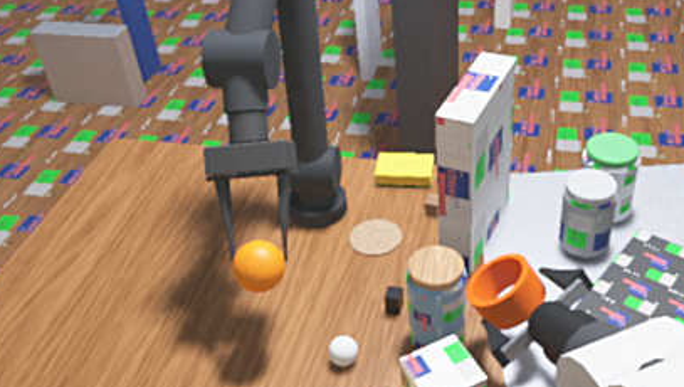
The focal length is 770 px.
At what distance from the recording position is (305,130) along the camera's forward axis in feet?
3.989

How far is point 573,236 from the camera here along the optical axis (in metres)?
1.161

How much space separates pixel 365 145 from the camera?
2.710m

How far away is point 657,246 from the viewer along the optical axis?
3.800 ft

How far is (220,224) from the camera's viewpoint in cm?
133.7

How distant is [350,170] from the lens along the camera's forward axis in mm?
1423

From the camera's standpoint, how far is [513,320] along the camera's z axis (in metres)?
0.966
